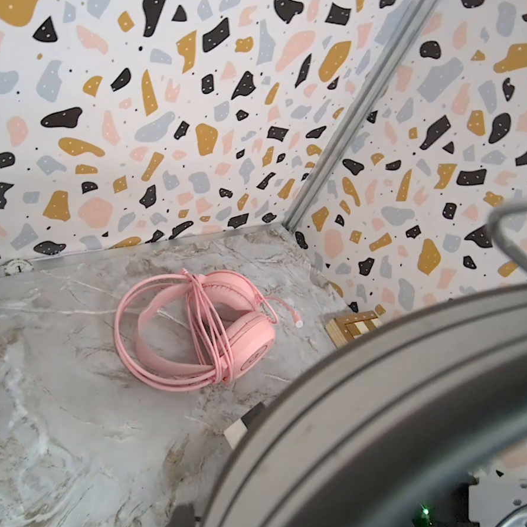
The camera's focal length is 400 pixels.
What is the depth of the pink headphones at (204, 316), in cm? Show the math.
True size ≈ 15.3 cm
Opposite edges: (195, 274), (219, 382)
Apparent size = √((219 - 195)² + (382 - 274)²) = 111 px
Distance = focal length × true size / apparent size = 400 × 15.3 / 111 = 55.1 cm
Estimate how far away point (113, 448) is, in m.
0.48
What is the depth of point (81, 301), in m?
0.59
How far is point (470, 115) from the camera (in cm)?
66.9
